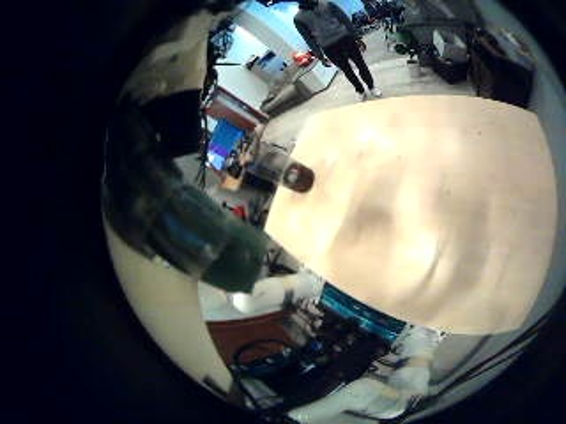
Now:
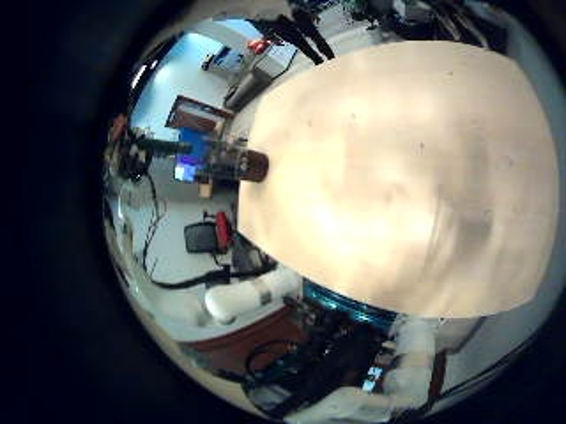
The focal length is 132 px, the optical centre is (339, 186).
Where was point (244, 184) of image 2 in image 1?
[283, 190]
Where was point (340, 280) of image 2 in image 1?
[364, 289]
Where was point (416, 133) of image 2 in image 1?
[445, 182]
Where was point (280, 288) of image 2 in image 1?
[301, 290]
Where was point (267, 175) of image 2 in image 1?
[311, 189]
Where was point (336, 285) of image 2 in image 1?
[360, 293]
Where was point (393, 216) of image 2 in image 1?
[419, 242]
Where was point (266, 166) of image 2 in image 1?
[311, 181]
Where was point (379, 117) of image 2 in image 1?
[419, 164]
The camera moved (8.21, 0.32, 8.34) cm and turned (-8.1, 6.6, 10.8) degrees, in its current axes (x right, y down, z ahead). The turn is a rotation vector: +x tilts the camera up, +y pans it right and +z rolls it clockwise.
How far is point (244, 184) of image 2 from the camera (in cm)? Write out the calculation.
Match in image 1: (283, 190)
Lens distortion: too large to triangulate
Estimated depth ~ 56.3 cm
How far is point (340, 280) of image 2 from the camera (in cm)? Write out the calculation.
Match in image 1: (364, 289)
Lens distortion: too large to triangulate
Estimated depth ~ 28.7 cm
